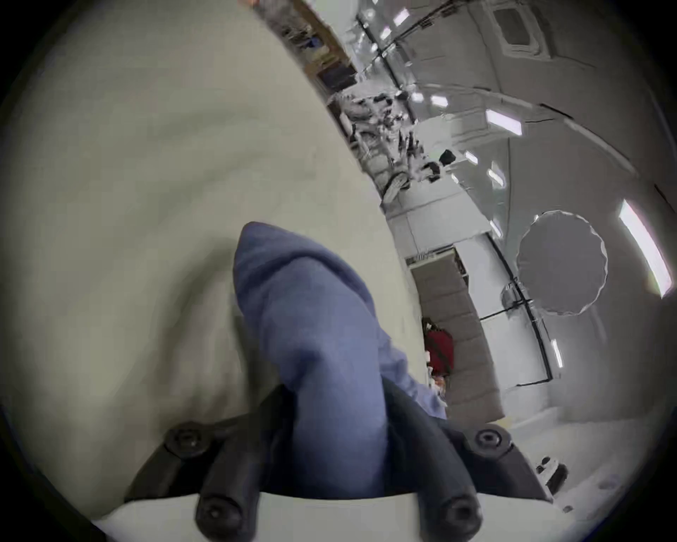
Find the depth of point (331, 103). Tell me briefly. By my estimate, point (331, 103) is 8.7 feet from the camera.
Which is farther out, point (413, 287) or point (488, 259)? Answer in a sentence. Out of point (413, 287) and point (488, 259), the one further from the camera is point (488, 259).
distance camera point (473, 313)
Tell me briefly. The distance from the camera to point (473, 313) is 3.3 feet.
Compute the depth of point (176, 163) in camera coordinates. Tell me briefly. Point (176, 163) is at a depth of 0.3 feet.
